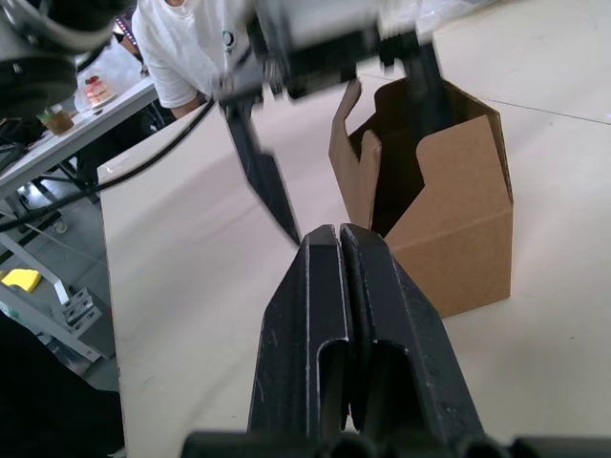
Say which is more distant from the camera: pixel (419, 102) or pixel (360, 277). pixel (419, 102)
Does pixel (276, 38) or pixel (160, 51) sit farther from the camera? pixel (160, 51)
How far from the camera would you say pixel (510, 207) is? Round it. approximately 0.15 m
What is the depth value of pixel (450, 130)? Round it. approximately 0.14 m
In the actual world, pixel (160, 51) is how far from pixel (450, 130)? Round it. approximately 1.06 m
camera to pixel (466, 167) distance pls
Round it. approximately 0.15 m
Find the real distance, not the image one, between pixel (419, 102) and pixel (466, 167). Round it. approximately 0.04 m
